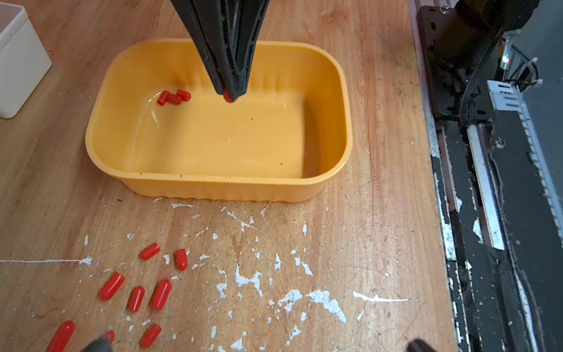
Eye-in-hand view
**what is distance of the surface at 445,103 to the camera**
39 cm

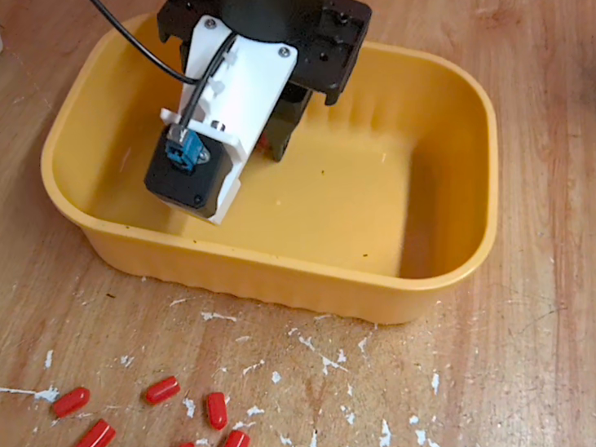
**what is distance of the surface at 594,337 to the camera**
33 cm

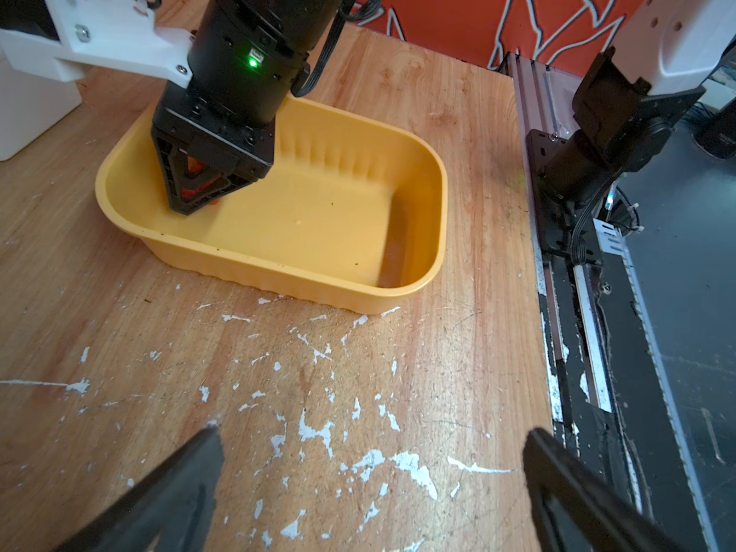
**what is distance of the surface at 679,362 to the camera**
31 cm

